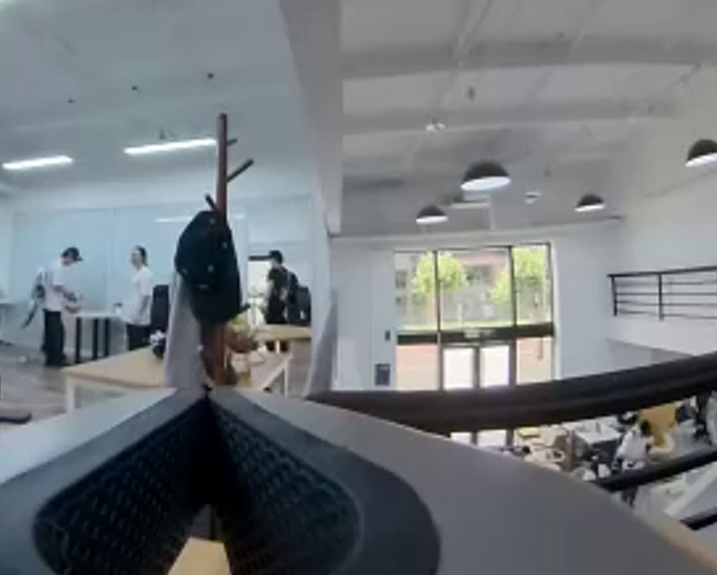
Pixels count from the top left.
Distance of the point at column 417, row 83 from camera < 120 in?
No.

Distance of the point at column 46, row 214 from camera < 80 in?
No.

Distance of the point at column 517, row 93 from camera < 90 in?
No.

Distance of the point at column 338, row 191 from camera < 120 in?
No.

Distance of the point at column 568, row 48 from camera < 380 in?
Yes.

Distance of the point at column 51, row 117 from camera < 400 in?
Yes.

